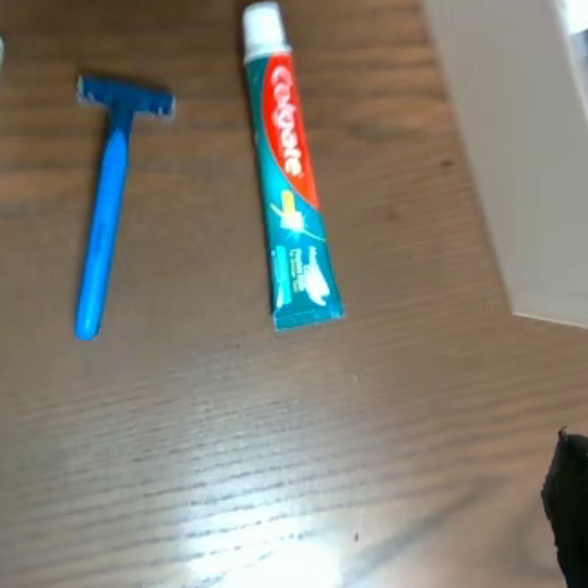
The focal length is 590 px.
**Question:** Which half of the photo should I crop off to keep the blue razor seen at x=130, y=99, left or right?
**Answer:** right

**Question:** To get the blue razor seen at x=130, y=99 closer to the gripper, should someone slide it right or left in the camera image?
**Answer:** right

